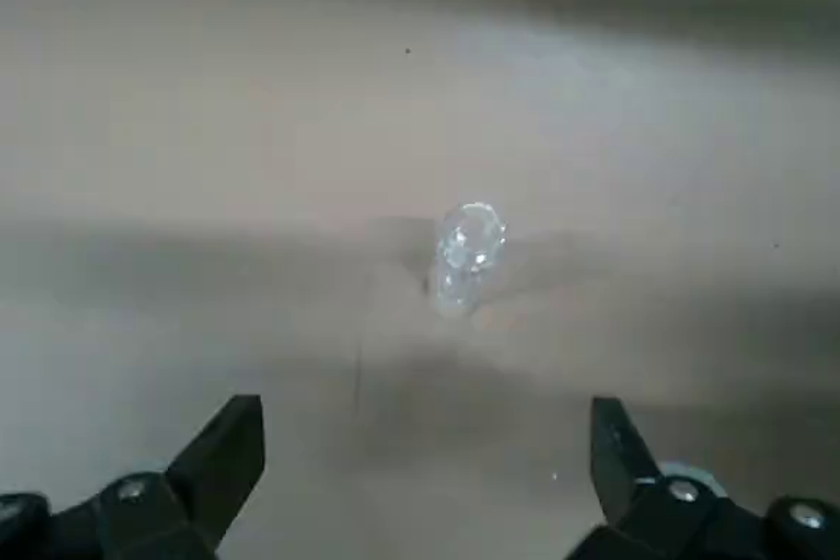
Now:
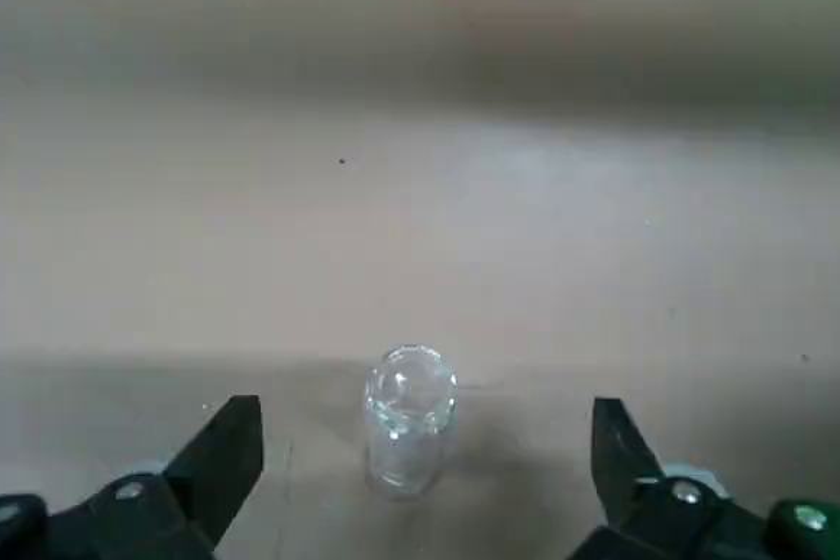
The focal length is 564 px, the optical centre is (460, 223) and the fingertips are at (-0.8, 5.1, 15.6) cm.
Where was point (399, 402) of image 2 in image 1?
[456, 247]
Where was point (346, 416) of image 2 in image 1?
[410, 256]
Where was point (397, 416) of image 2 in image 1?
[454, 256]
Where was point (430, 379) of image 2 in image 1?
[485, 227]
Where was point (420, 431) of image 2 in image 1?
[475, 265]
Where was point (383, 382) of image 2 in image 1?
[449, 227]
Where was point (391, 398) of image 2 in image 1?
[451, 243]
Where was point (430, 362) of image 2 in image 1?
[487, 215]
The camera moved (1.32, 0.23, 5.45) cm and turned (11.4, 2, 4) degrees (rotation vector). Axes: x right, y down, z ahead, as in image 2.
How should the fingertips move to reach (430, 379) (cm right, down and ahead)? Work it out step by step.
Match in image 1: (485, 227)
Lens distortion: small
Corrected for the turn = (485, 227) rotated by (-11.4, -2, -4) degrees = (470, 340)
Disparity in x = 470 - 430 = 40 px
Pixels from centre = 470 - 460 = 10 px
Depth = (focal length * move right - pixels from centre * move ahead) / disparity = (564 * 1.32 - 10 * 5.45) / 40 = (744.48 - 54.5) / 40 = 689.98 / 40 = 17.2 cm
Right of the camera = (x - centre x) * depth / focal length = (430 - 460) * 17.2 / 564 = -0.9 cm
Down from the camera = (y - centre y) * depth / focal length = (379 - 223) * 17.2 / 564 = 4.8 cm
Offset = (right, down, depth) - fingertips = (-0.9, 4.8, 17.2) - (-0.8, 5.1, 15.6) = (-0.1, -0.3, 1.6) cm
Between the fingers? no
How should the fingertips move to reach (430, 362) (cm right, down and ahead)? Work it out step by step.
Match in image 1: (487, 215)
Lens distortion: small
Corrected for the turn = (487, 215) rotated by (-11.4, -2, -4) degrees = (471, 327)
Disparity in x = 471 - 430 = 41 px
Pixels from centre = 471 - 460 = 11 px
Depth = (focal length * move right - pixels from centre * move ahead) / disparity = (564 * 1.32 - 11 * 5.45) / 41 = (744.48 - 59.95) / 41 = 684.53 / 41 = 16.7 cm
Right of the camera = (x - centre x) * depth / focal length = (430 - 460) * 16.7 / 564 = -0.9 cm
Down from the camera = (y - centre y) * depth / focal length = (362 - 223) * 16.7 / 564 = 4.1 cm
Offset = (right, down, depth) - fingertips = (-0.9, 4.1, 16.7) - (-0.8, 5.1, 15.6) = (-0.1, -1.0, 1.1) cm
Between the fingers? maybe
